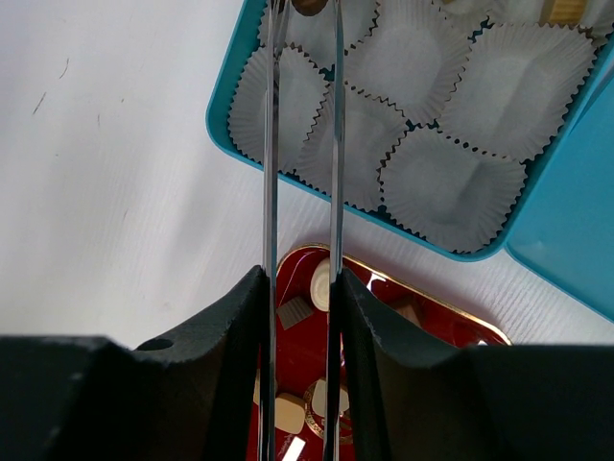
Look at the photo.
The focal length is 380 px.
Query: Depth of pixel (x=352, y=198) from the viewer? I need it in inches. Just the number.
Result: 9.4
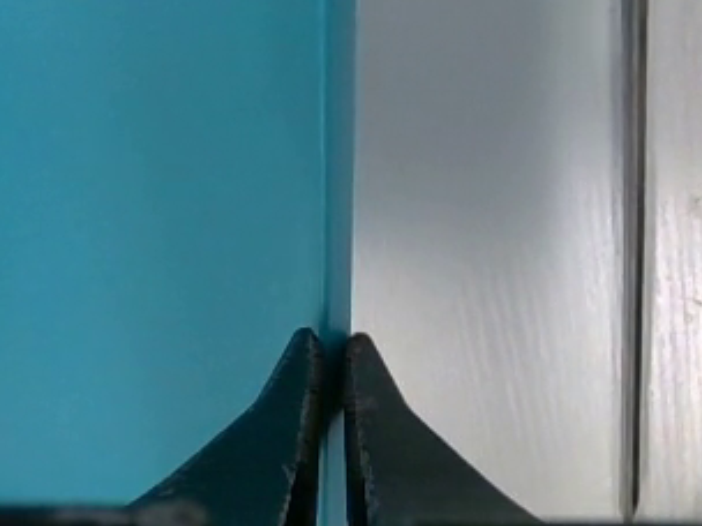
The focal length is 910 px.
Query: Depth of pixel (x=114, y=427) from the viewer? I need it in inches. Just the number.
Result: 8.4
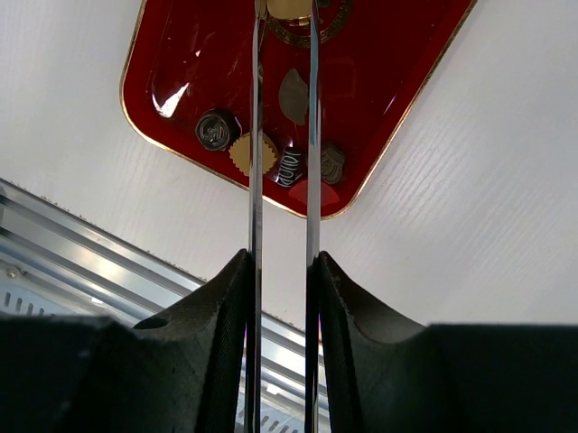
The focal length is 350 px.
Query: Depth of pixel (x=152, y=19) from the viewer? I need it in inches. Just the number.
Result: 8.2
